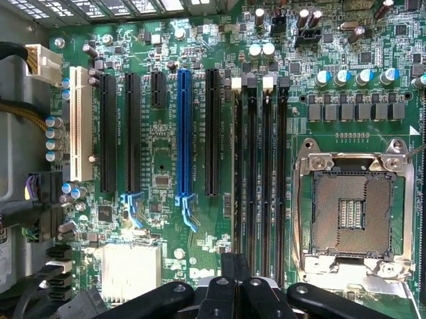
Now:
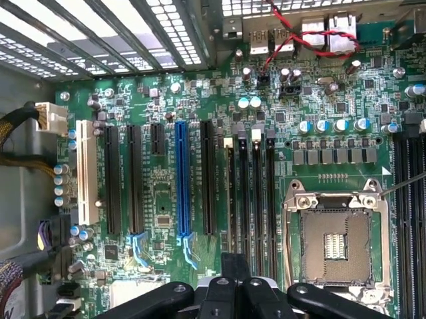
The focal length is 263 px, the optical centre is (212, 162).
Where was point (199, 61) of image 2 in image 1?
[207, 1]
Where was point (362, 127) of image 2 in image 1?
[390, 79]
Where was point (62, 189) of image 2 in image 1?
[54, 143]
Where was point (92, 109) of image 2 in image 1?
[89, 57]
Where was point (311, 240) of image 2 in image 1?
[324, 206]
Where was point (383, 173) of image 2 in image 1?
[411, 133]
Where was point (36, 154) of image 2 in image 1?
[25, 102]
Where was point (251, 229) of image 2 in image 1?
[257, 192]
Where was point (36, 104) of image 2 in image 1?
[27, 45]
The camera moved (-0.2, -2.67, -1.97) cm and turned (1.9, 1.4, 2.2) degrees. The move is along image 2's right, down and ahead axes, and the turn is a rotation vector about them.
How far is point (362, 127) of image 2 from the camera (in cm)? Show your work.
Same point in image 1: (390, 79)
Lens distortion: small
Corrected for the turn = (390, 79) rotated by (-1.9, -1.4, -2.2) degrees = (376, 83)
Disparity in y = 83 - 127 = -44 px
Pixels from centre = 83 - 162 = -79 px
Depth = (focal length * move down - pixels from centre * move ahead) / disparity = (263 * (-2.67) - (-79) * (-1.97)) / (-44) = (-702.21 - 155.63) / (-44) = -857.84 / (-44) = 19.5 cm
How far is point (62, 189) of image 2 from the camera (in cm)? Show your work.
Same point in image 1: (54, 143)
Lens distortion: small
Corrected for the turn = (54, 143) rotated by (-1.9, -1.4, -2.2) degrees = (45, 158)
Disparity in y = 158 - 189 = -31 px
Pixels from centre = 158 - 162 = -4 px
Depth = (focal length * move down - pixels from centre * move ahead) / disparity = (263 * (-2.67) - (-4) * (-1.97)) / (-31) = (-702.21 - 7.88) / (-31) = -710.09 / (-31) = 22.9 cm
